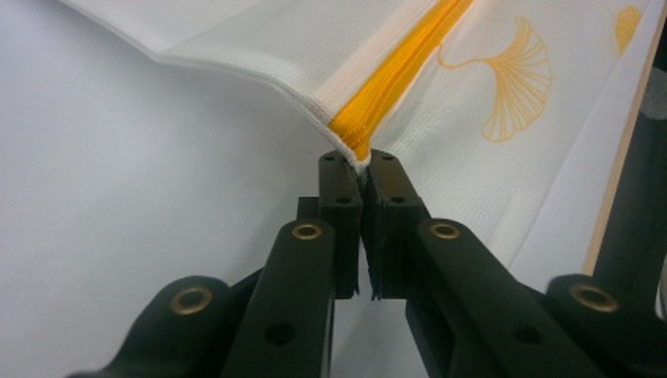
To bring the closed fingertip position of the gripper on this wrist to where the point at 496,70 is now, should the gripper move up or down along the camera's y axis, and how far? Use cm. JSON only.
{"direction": "up", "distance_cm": 5.4}

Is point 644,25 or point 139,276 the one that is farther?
point 644,25

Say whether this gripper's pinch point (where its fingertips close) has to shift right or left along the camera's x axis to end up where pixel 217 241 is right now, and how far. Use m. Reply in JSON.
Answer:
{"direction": "left", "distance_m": 0.042}

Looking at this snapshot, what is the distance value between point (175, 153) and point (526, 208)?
0.443 feet

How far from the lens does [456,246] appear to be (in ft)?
0.222

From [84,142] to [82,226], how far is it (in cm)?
3.3

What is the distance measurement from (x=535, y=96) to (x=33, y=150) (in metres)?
0.210

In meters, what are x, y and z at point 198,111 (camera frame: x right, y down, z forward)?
(-0.053, -0.031, 0.133)

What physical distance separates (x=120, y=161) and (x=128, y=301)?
0.163 ft

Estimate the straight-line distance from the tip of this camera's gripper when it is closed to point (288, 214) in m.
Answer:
0.027

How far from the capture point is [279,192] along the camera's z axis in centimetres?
12.2

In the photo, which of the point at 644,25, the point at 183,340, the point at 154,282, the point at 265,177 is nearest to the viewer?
the point at 183,340

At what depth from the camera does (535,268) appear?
123mm

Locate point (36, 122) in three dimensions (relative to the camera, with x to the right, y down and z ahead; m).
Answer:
(-0.107, -0.024, 0.122)

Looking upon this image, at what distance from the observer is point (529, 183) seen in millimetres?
140

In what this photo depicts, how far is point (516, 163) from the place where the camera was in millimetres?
144

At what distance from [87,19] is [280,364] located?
174 millimetres

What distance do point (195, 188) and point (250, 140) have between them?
0.089ft

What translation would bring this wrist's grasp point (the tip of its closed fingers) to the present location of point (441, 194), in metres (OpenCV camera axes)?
(0.036, 0.007, 0.022)

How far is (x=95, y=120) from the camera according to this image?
126 mm

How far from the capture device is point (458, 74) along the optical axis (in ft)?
0.530

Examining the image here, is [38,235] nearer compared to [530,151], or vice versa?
[38,235]

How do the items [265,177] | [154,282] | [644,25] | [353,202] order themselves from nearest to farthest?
[353,202], [154,282], [265,177], [644,25]

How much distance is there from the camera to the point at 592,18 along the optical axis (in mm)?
209

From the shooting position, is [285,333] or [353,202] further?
[353,202]

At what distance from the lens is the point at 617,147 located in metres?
0.159

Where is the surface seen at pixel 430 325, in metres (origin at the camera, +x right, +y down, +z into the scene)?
(0.019, 0.027, 0.069)
